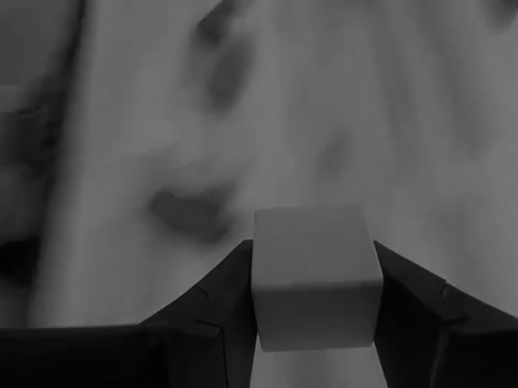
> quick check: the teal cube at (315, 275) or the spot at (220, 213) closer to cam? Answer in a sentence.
The teal cube at (315, 275) is nearer the lens.
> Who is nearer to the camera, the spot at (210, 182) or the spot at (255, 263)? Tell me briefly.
Closer: the spot at (255, 263)
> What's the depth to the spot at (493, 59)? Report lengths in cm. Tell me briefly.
Maybe 33 centimeters.
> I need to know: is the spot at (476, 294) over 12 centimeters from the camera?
yes
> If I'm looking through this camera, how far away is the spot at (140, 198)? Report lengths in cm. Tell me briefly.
Approximately 32 centimeters.
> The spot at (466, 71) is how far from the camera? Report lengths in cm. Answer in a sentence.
That's 33 centimeters.
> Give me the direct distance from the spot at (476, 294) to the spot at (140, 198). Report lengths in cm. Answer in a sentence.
My estimate is 29 centimeters.
